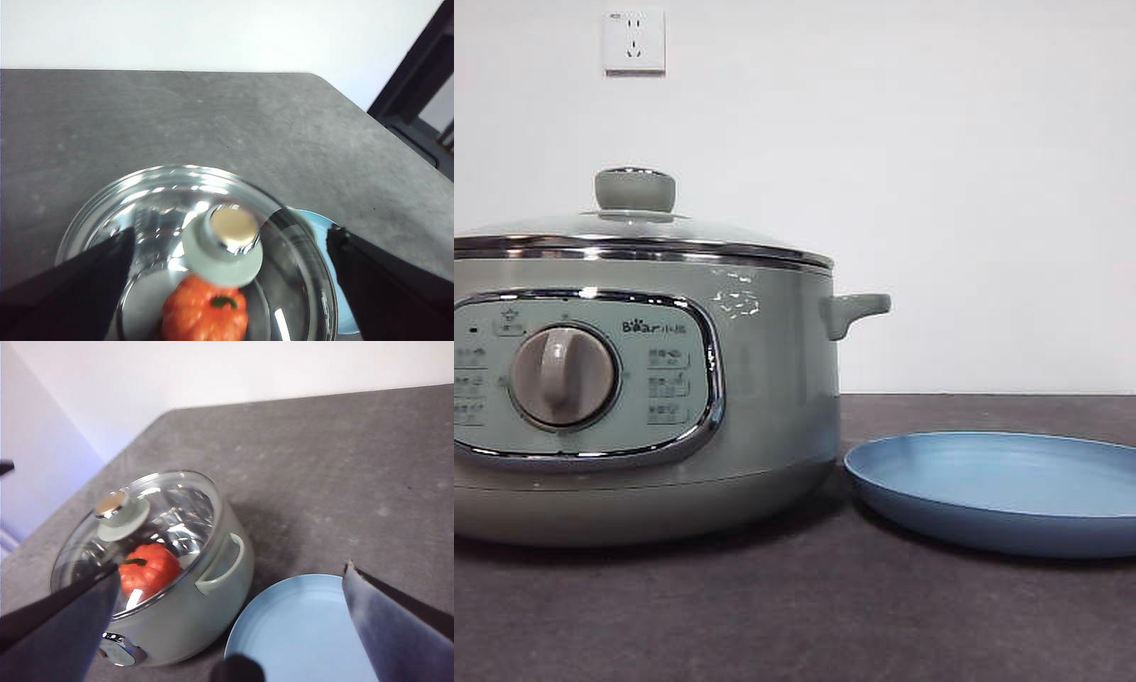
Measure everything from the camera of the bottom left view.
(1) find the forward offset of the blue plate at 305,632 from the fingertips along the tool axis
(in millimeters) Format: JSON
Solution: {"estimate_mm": 180}
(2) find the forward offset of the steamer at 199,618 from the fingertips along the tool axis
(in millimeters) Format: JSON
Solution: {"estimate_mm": 172}
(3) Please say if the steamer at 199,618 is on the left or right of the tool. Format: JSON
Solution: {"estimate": "left"}
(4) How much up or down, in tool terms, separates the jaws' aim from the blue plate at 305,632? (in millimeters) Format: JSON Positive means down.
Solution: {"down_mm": 194}
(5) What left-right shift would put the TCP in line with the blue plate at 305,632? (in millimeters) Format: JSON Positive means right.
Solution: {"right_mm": 85}
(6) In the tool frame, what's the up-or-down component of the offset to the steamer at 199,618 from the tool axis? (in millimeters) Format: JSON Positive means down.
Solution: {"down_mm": 168}
